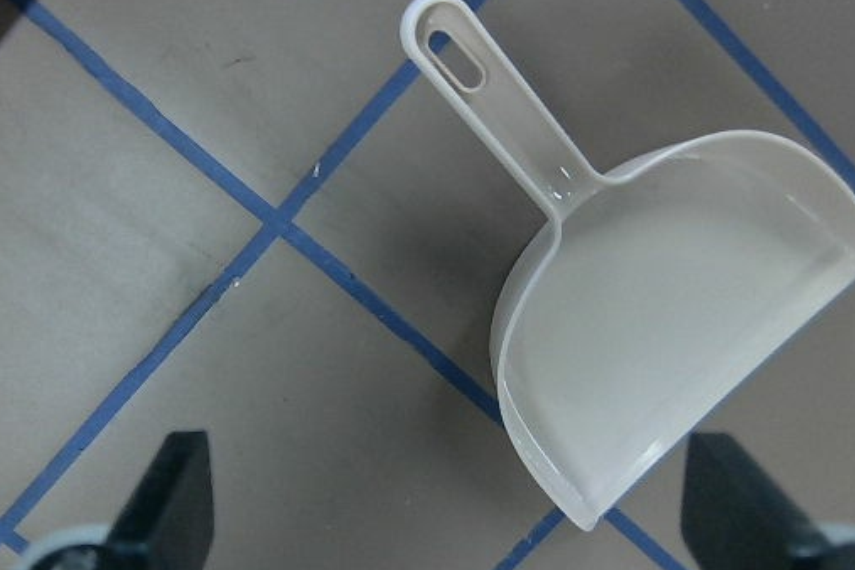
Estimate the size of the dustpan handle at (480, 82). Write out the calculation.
Physical size ≈ 14.1 cm
Edge pixels: (414, 2), (579, 203)
Size in pixels = √((579 − 414)² + (203 − 2)²) = 260 px
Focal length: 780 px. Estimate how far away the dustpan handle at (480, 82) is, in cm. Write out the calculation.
Distance = focal length × physical size / size in pixels = 780 × 14.1 / 260 = 42.3 cm
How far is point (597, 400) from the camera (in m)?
0.45
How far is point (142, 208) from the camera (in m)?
0.41
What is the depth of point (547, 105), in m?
0.43
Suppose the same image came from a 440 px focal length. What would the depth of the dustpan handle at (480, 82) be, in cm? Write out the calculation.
Distance = focal length × physical size / size in pixels = 440 × 14.1 / 260 = 23.9 cm
